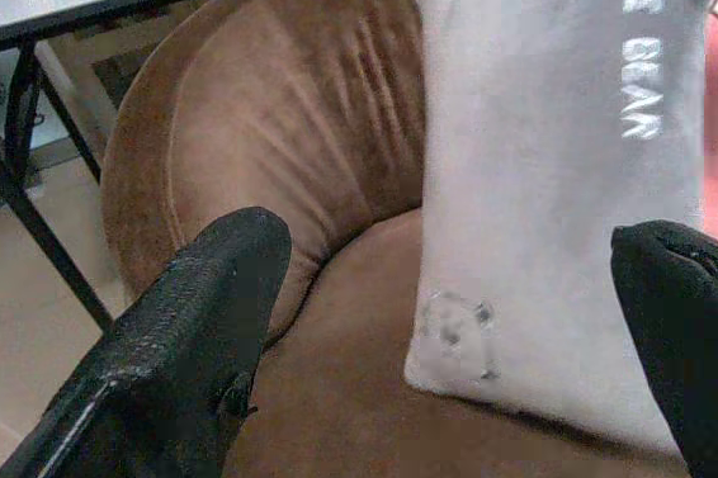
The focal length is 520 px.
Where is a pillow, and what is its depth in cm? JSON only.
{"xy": [565, 28], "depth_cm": 36.1}
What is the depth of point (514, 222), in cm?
39.5
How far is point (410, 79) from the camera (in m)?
0.680
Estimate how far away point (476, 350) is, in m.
0.426
